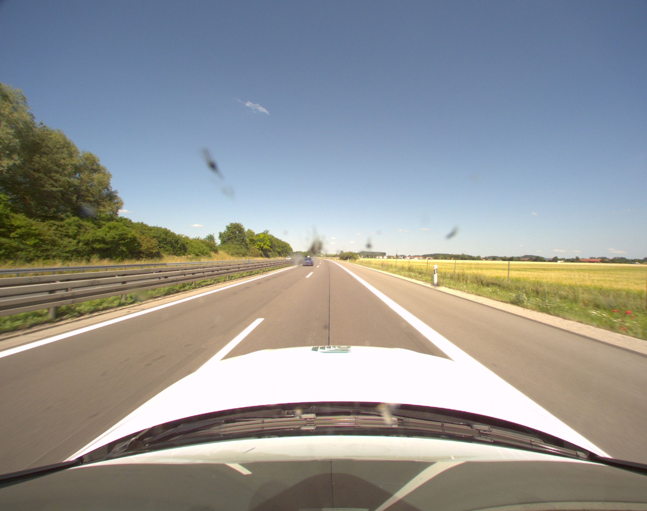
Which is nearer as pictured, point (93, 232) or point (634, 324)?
point (634, 324)

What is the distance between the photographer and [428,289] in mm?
10605

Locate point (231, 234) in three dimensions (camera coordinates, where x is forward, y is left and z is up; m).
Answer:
(75.18, 29.87, 5.97)

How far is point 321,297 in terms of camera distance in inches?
351

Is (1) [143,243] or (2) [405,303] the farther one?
(1) [143,243]

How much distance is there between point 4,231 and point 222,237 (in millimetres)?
55878

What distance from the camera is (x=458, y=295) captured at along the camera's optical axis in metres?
8.94

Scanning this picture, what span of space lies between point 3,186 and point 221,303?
29895 millimetres

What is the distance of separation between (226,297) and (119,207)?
170 ft

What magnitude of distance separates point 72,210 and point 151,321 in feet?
113

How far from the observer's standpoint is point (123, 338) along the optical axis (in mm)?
4669

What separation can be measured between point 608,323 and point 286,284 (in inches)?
472

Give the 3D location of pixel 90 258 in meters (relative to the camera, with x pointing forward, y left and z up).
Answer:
(25.76, 25.26, -0.42)

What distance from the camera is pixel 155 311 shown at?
7.07 metres

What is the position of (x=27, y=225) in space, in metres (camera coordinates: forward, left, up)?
(20.33, 25.27, 2.38)

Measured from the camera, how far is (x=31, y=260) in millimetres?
20667

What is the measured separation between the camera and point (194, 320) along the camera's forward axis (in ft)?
19.7

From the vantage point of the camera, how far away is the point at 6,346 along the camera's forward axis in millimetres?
4421

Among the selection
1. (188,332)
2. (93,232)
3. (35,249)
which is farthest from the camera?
(93,232)

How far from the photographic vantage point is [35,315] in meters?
5.73

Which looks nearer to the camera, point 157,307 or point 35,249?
point 157,307

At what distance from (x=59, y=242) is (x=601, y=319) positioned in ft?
118

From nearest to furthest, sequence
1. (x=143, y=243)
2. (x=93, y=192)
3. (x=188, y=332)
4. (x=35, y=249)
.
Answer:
(x=188, y=332)
(x=35, y=249)
(x=93, y=192)
(x=143, y=243)
